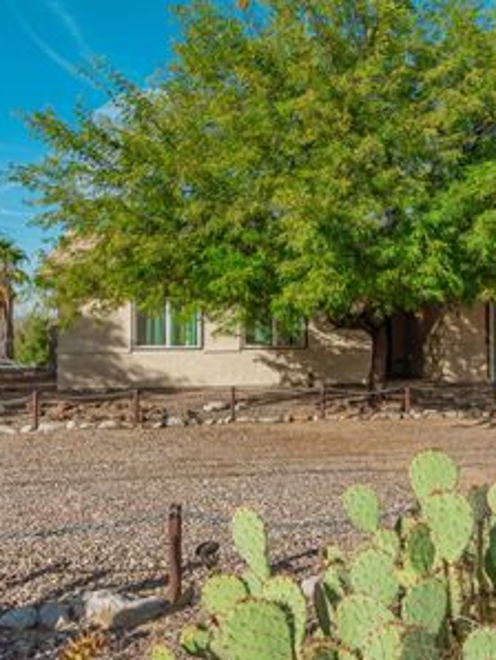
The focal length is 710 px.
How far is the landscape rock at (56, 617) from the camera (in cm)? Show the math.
Opposite edges: (38, 615), (70, 615)
Real span ≈ 17.3 cm
Span in pixels = 70 − 38 = 32 px
Depth = focal length × real span ÷ span in pixels = 710 × 17.3 ÷ 32 = 383.8 cm
